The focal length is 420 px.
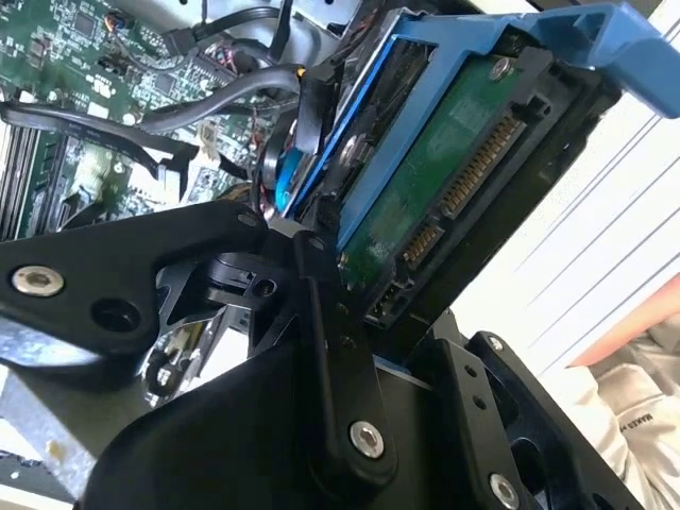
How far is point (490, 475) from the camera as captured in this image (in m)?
0.069

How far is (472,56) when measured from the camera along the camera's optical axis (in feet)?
0.347

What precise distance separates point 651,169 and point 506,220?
336 mm

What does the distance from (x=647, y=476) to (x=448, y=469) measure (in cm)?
66.8

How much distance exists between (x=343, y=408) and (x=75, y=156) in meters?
0.342

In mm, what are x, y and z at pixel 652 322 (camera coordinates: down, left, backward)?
(88, -401, -531)

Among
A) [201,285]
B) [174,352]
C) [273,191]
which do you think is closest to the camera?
[201,285]

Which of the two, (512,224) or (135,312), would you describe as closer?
(135,312)

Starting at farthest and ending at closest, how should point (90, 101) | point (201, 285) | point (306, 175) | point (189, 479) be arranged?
point (90, 101), point (306, 175), point (201, 285), point (189, 479)

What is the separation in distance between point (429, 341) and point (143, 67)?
0.282m

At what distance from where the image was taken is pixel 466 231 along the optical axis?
0.311ft

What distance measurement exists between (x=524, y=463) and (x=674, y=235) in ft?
1.256

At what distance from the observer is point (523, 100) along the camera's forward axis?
0.273 feet

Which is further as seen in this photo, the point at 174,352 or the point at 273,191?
the point at 174,352

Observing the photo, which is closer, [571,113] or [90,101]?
[571,113]

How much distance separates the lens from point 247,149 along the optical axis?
1.044ft

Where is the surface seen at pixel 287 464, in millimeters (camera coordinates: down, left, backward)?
(31, 8, -62)

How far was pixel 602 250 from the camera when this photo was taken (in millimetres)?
379

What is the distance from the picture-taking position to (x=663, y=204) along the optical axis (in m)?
0.356

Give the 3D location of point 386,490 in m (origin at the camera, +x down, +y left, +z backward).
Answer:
(0.037, -0.007, -0.065)

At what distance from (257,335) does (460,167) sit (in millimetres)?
62

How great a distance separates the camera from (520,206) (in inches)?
3.56

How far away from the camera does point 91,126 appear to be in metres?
0.170
